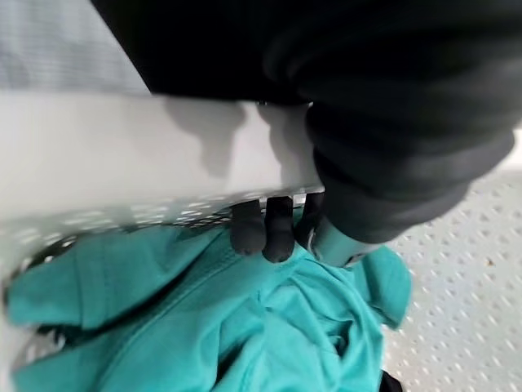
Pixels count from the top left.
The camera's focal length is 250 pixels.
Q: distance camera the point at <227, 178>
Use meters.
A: 0.074 m
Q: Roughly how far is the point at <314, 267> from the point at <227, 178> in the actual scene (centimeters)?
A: 13.4 cm
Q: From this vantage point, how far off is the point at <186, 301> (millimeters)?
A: 123 mm
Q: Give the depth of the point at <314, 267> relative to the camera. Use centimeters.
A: 18.9 cm
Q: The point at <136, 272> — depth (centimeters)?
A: 11.9 cm
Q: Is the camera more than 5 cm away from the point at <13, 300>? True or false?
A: True
